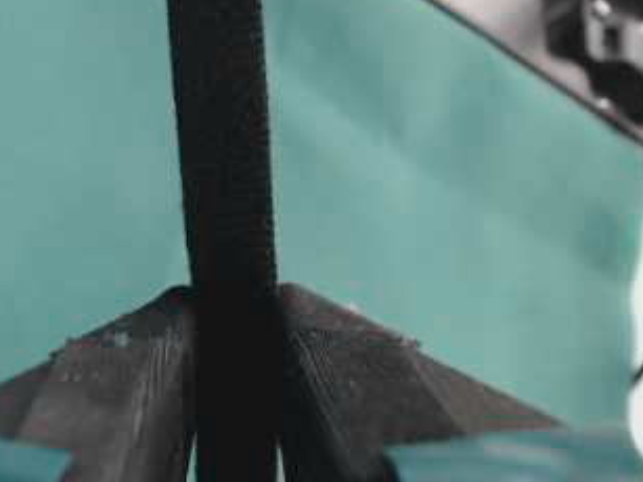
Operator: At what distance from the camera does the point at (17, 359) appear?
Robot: Roughly 42.9 cm
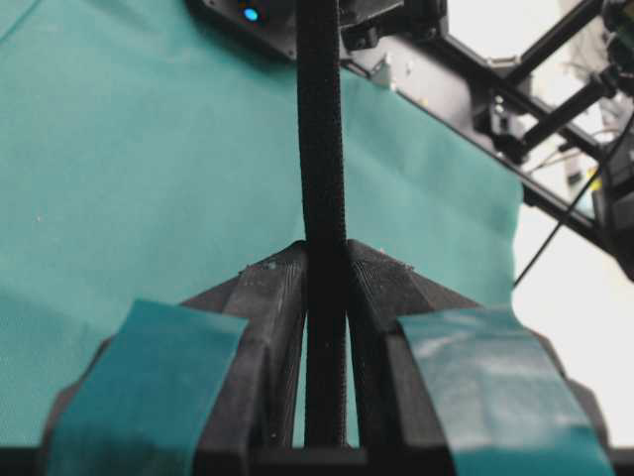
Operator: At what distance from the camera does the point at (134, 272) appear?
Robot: Roughly 40.0 cm
